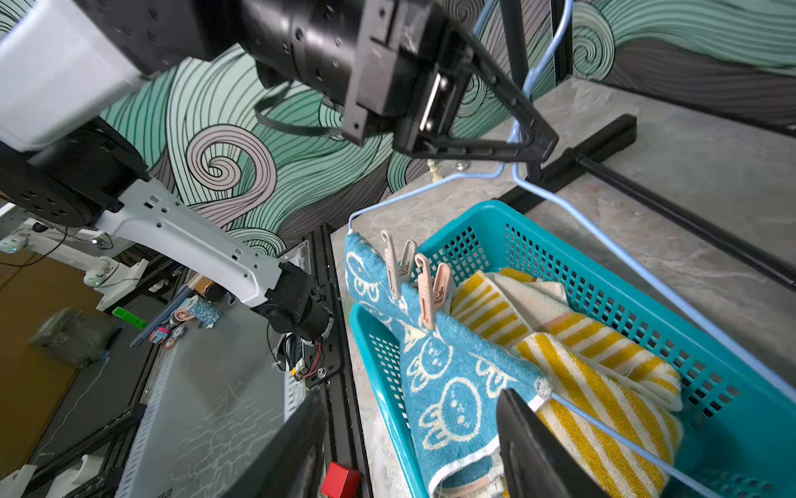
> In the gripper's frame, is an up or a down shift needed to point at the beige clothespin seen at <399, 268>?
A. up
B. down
B
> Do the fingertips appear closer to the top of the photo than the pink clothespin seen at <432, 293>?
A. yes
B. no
B
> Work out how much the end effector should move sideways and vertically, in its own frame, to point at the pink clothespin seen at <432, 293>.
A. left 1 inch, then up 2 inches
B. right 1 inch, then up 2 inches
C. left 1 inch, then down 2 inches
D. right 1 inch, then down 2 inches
D
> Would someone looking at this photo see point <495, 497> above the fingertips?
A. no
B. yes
A
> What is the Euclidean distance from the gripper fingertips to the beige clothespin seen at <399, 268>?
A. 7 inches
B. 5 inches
A
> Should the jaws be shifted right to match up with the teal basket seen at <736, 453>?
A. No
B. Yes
B
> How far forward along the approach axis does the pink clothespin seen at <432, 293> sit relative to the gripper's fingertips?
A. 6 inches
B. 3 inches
A
